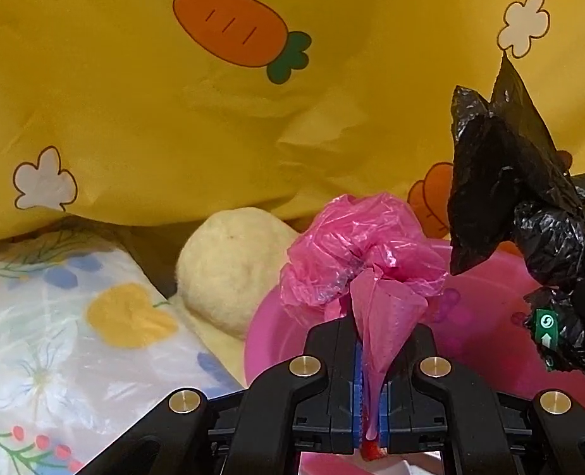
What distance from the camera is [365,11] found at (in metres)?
0.398

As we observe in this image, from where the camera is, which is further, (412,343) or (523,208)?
(523,208)

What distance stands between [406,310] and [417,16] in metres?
0.407

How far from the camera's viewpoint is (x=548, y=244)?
14.6 centimetres

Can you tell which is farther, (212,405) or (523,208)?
(523,208)

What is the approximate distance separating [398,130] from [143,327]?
1.171 ft

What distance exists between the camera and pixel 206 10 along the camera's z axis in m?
0.349

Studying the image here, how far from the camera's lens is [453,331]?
1.091 feet

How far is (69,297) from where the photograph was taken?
0.298m

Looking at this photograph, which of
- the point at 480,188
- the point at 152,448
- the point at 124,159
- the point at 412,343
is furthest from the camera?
the point at 124,159

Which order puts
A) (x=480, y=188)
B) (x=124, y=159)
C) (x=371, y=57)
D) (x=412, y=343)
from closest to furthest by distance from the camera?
(x=412, y=343)
(x=480, y=188)
(x=124, y=159)
(x=371, y=57)

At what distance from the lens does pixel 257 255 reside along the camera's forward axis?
0.361m

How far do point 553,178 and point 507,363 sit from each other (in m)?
0.215

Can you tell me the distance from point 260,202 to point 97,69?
271 millimetres

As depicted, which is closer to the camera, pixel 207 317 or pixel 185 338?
pixel 185 338

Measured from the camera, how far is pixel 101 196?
1.091 ft

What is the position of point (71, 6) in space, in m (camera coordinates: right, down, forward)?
(-0.212, -0.193, 0.258)

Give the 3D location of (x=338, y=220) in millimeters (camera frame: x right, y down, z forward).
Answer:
(16, -6, 133)

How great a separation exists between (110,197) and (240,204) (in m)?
0.176

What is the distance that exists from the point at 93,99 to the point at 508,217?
34.4 centimetres

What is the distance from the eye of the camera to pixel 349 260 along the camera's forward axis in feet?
0.414

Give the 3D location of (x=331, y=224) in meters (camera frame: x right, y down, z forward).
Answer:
(0.013, -0.004, 0.133)

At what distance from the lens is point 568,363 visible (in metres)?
0.127
